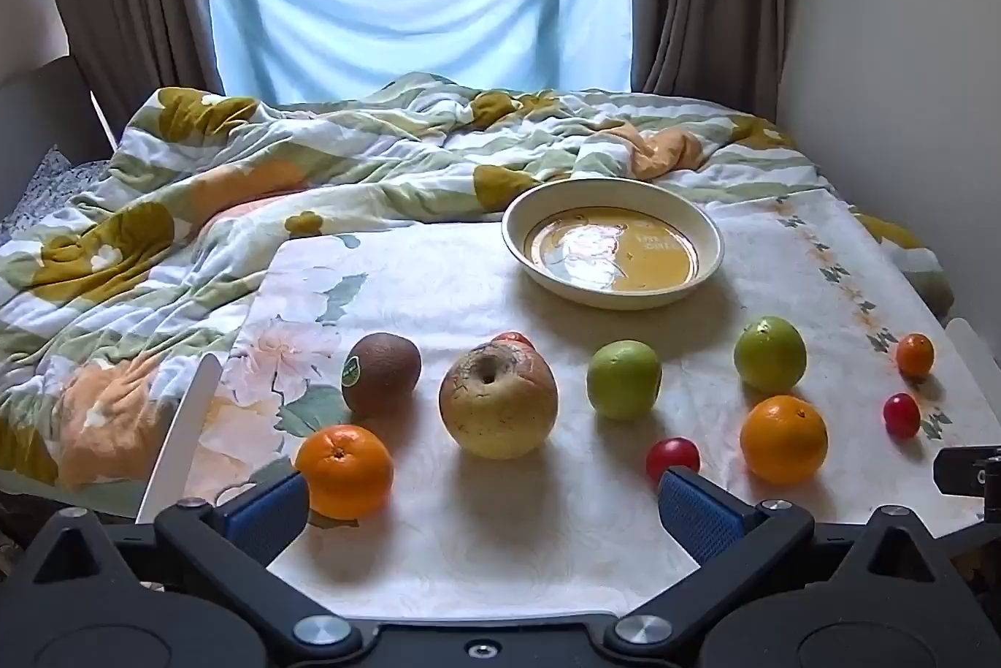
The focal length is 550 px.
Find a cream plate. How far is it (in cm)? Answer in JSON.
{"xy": [601, 242], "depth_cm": 48.9}
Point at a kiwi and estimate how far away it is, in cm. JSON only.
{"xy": [382, 364], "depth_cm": 34.6}
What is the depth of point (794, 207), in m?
0.541
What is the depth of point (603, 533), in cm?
29.0
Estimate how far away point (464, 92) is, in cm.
129.1
